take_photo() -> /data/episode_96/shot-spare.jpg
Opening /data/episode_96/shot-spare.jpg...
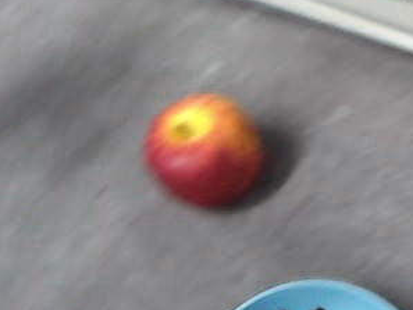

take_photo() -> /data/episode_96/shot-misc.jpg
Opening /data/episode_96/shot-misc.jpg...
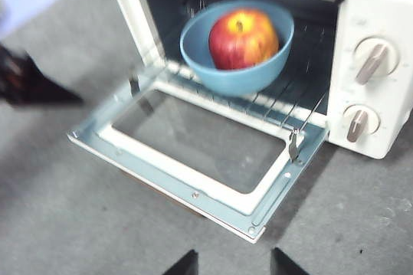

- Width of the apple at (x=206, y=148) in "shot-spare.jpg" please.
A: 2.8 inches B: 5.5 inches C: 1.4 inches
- A
